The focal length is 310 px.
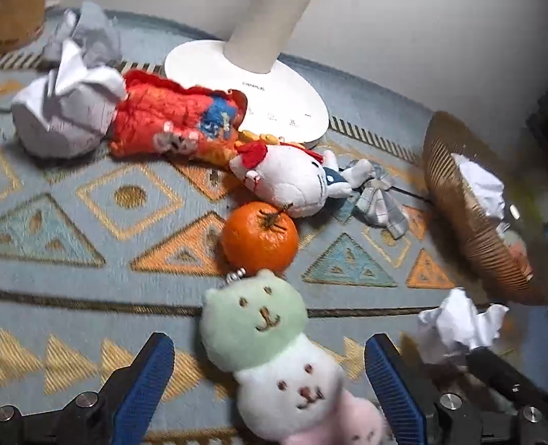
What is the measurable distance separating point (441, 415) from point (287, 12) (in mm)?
279

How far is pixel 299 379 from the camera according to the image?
0.373ft

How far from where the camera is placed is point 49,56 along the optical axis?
16.7 centimetres

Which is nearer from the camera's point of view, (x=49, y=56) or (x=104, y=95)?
(x=104, y=95)

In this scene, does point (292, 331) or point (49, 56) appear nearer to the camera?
point (292, 331)

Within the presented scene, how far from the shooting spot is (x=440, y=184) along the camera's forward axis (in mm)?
262

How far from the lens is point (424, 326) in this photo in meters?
0.16

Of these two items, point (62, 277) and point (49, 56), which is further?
point (49, 56)

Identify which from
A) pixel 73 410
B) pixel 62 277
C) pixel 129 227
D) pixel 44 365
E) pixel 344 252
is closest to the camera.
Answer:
pixel 73 410

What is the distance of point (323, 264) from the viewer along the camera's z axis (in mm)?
198

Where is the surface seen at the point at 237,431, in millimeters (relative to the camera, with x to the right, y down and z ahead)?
(-16, 95, 118)

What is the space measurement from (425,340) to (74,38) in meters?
0.31

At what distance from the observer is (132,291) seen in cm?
13.3

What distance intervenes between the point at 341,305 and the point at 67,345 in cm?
15.5

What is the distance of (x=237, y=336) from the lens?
118 millimetres

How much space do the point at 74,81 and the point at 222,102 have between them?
0.307ft

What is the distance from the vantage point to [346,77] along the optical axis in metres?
0.36

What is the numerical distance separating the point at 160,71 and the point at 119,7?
0.12 meters

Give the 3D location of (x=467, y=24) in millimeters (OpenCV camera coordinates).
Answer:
(252, -269, 287)

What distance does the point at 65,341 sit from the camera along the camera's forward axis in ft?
0.35

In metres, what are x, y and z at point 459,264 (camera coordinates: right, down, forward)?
(0.200, 0.040, 0.291)

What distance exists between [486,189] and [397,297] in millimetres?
135

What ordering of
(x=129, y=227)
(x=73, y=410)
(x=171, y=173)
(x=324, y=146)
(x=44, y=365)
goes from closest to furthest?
(x=73, y=410) → (x=44, y=365) → (x=129, y=227) → (x=171, y=173) → (x=324, y=146)
